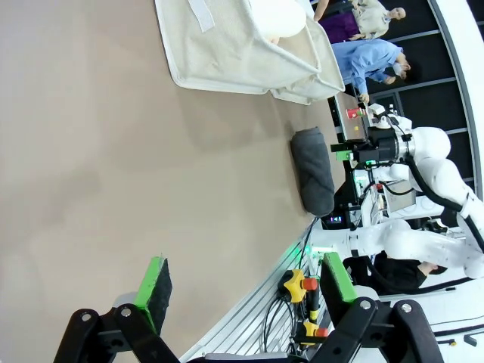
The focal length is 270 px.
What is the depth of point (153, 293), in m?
0.107
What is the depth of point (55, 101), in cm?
20.5
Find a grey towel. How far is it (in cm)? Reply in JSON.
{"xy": [312, 170], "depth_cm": 60.6}
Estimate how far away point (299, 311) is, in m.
0.869
